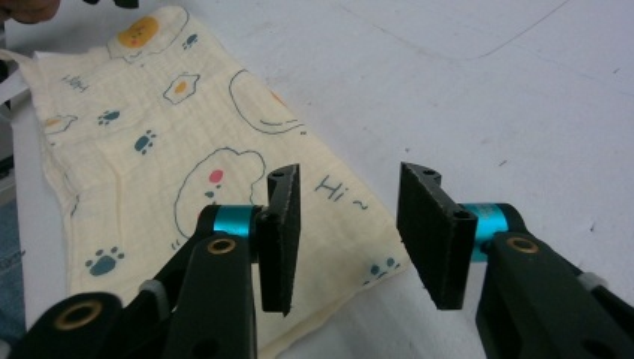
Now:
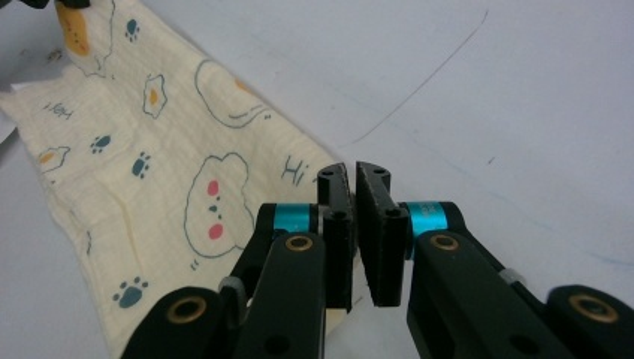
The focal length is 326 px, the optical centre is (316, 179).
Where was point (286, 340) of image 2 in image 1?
on the gripper
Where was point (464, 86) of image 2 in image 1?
[581, 22]
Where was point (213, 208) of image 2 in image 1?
moved
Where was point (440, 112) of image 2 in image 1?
[561, 39]
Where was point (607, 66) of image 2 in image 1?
out of view
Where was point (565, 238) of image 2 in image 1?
out of view
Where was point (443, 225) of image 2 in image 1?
on the gripper
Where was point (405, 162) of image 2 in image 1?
[534, 71]
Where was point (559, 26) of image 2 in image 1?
out of view
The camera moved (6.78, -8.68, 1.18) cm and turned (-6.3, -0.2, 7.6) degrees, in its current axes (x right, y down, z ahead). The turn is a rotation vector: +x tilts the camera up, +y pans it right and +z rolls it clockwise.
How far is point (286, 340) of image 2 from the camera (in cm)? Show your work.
Same point in image 1: it moves with the camera, so can't triangulate
Depth by eye ≈ 4.7 cm
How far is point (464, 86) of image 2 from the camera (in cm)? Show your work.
Same point in image 1: (581, 22)
Lens distortion: small
Corrected for the turn = (581, 22) rotated by (6.3, 0.2, -7.6) degrees = (574, -63)
Parallax in y = -63 - 86 = -149 px
Pixels from centre = -63 - 179 = -242 px
Depth = (focal length * move down - pixels from centre * move ahead) / parallax = (326 * (-8.68) - (-242) * 1.18) / (-149) = (-2829.68 - (-285.56)) / (-149) = -2544.12 / (-149) = 17.1 cm
